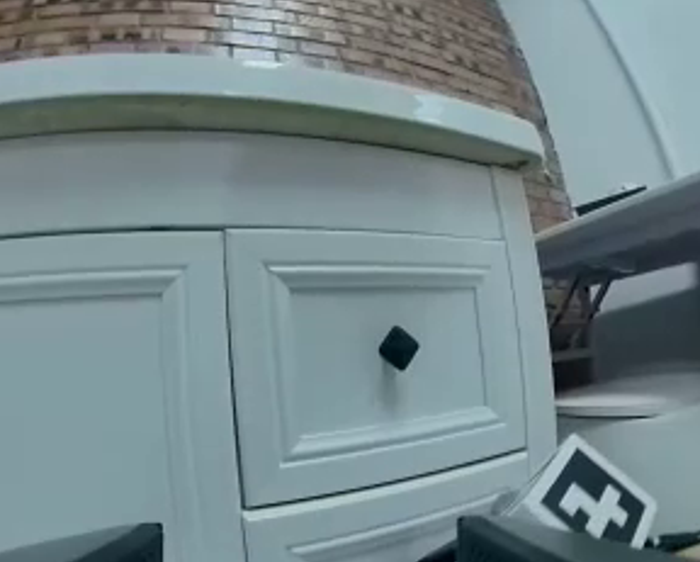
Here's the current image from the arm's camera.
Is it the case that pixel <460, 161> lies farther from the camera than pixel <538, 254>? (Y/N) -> N.
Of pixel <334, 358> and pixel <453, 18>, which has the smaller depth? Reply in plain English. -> Pixel <334, 358> is in front.
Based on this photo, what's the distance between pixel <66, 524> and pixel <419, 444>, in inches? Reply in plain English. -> Approximately 11.6 in.
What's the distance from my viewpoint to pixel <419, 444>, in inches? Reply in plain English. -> I'd estimate 11.7 in.
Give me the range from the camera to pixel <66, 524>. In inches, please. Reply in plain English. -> 7.4 in, roughly.
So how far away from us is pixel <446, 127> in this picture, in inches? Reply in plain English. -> Roughly 14.0 in.
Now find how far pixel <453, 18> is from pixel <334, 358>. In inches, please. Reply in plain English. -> Just about 56.1 in.
